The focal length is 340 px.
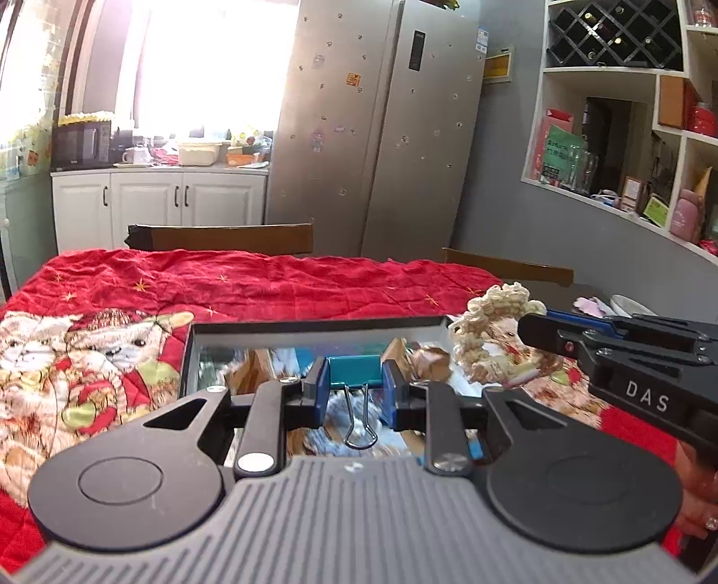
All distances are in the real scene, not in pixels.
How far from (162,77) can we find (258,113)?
2.466ft

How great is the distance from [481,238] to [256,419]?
1.582 meters

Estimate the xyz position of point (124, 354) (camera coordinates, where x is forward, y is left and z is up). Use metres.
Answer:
(0.302, 0.257, -0.076)

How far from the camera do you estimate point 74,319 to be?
32.1cm

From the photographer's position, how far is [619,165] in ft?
3.256

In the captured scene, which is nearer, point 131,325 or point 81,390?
point 81,390

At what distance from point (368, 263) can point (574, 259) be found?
2.750 feet

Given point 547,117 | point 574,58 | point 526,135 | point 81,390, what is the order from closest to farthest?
1. point 81,390
2. point 574,58
3. point 547,117
4. point 526,135

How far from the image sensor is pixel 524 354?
0.441m

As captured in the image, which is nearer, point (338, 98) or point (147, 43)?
point (338, 98)

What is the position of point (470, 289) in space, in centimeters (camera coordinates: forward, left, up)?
(62.9, -22.5, -0.7)

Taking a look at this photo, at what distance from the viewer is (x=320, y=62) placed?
3.783ft

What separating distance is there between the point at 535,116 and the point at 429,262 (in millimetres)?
987

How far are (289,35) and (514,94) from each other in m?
1.054

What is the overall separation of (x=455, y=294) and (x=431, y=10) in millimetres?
1410

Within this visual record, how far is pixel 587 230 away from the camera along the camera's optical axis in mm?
947

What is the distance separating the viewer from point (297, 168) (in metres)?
1.338

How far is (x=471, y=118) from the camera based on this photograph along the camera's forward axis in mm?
1415

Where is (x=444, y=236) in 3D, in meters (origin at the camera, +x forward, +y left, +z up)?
(1.637, -0.453, 0.246)

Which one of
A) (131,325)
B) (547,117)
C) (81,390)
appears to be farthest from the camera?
(547,117)

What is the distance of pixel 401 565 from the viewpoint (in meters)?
0.035

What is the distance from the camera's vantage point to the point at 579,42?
2.684 ft

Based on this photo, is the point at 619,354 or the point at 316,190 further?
the point at 316,190
